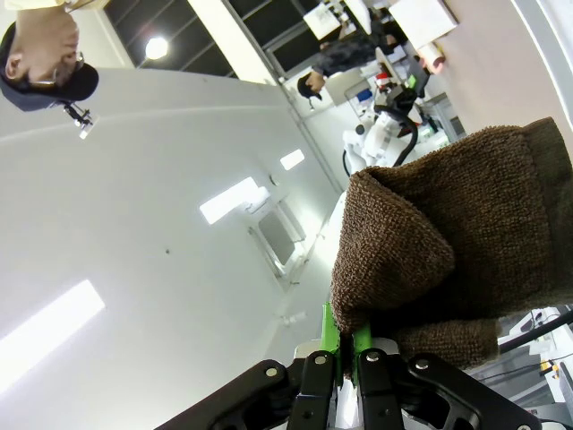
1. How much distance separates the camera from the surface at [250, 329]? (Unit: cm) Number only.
239.6
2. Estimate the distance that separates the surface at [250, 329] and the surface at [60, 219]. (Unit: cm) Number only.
155.6
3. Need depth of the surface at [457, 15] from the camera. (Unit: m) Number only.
0.452
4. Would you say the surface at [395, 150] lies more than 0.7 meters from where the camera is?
Yep.
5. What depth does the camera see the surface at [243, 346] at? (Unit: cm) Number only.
224.3
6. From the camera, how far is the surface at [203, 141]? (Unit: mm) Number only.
2997
